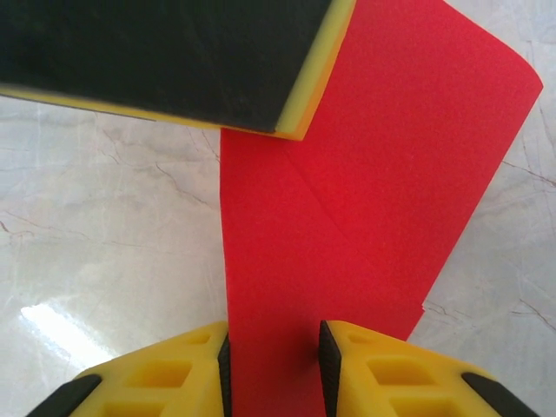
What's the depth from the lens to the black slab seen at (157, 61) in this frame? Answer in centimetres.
3.5
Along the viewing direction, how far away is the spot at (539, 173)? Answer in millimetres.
123
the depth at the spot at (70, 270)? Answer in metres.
0.114
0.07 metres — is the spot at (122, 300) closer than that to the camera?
No
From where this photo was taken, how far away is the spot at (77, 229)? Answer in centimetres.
11.6
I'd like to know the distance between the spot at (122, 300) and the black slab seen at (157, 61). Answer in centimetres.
9.8
